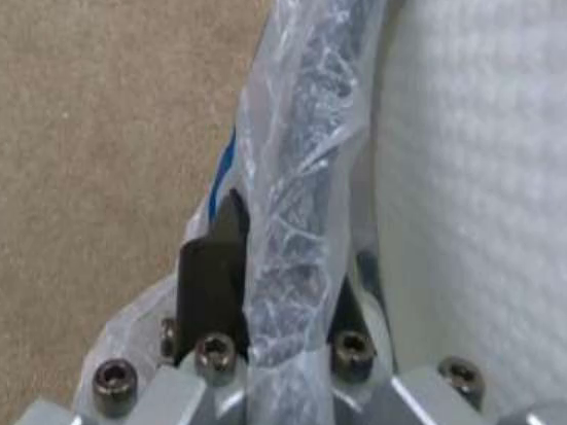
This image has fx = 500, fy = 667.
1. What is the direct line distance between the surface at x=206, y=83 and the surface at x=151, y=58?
Approximately 5.7 centimetres.
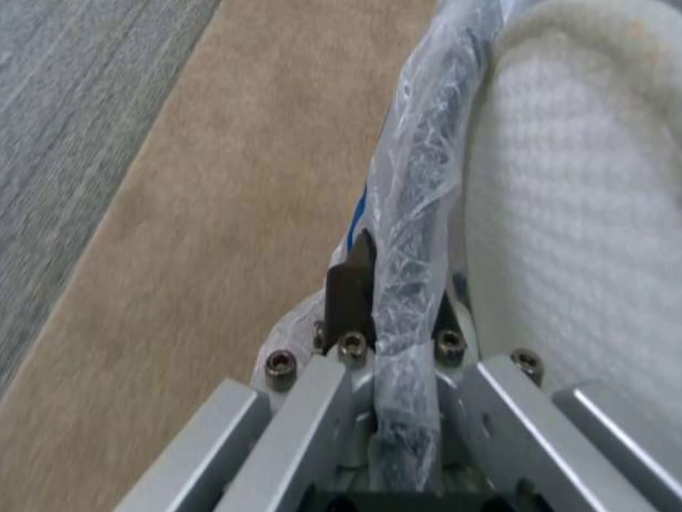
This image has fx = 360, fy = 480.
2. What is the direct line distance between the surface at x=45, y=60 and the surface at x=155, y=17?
Approximately 15.2 centimetres.
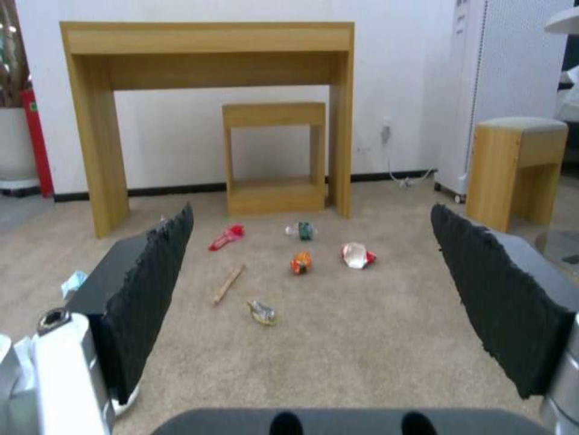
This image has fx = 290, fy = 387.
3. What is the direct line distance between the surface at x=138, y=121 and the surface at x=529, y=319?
Approximately 223.3 centimetres.
